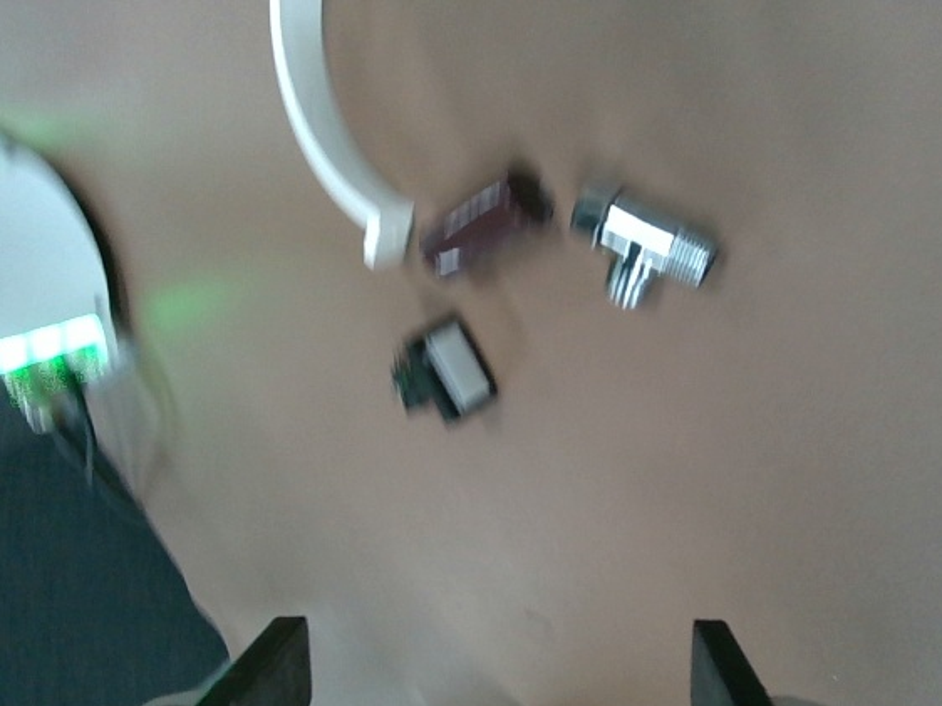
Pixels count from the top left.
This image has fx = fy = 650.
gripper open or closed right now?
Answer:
It's open, with the two jaws well apart.
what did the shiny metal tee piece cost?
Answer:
Can't tell from a photo.
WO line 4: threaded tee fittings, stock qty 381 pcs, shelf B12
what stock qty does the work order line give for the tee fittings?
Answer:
381 pcs
Are my fingertips within 20cm of the chrome fitting @ <647, 250>? True or false?
Answer:
true
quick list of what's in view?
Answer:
A chrome tee fitting, a dark reddish part, a small black part with a pale top, a curved white piece, a white device with green lights, dark fabric and two gripper jaws.
